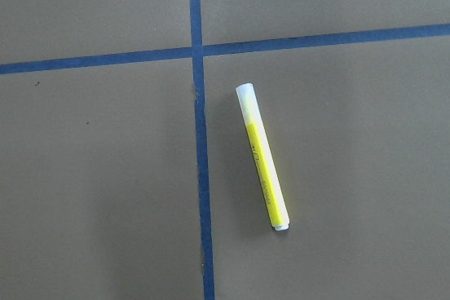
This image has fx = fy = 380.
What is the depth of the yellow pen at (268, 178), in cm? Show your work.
Actual size ≈ 13.3 cm
Opposite edges: (243, 84), (282, 229)
Apparent size = sqrt((282 - 243)^2 + (229 - 84)^2) = 150 px
Distance = focal length * actual size / apparent size = 380 * 13.3 / 150 = 33.7 cm
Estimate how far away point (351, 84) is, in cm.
33.9
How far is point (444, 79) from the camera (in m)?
0.330
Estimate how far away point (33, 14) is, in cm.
37.5
